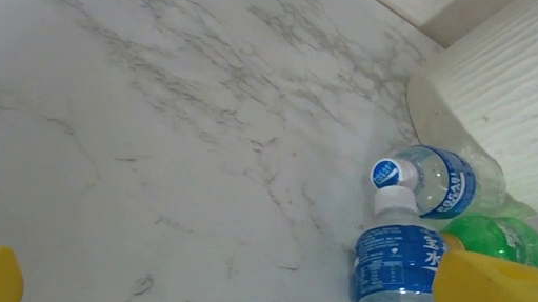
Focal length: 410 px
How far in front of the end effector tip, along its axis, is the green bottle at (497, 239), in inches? 7.8
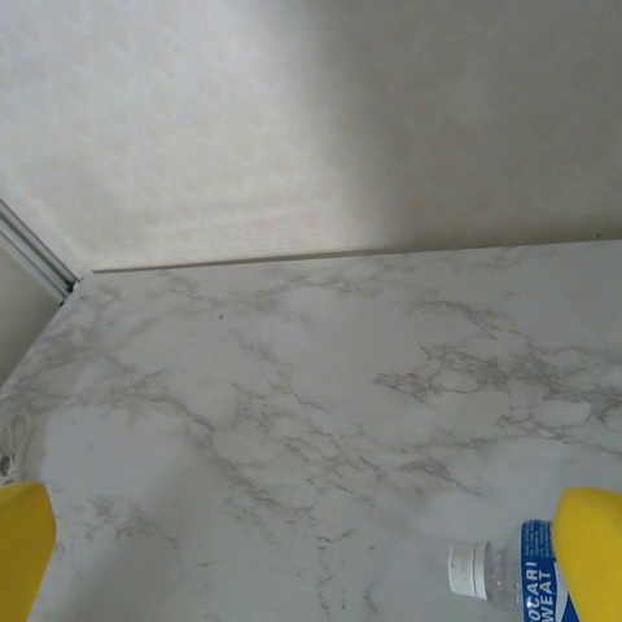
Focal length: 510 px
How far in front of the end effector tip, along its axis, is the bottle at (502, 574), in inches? 5.4
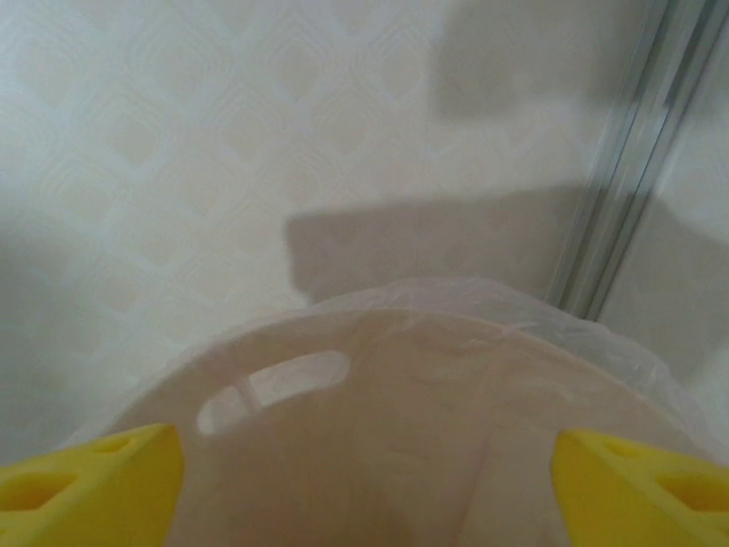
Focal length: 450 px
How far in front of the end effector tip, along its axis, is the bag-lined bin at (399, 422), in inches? 5.9
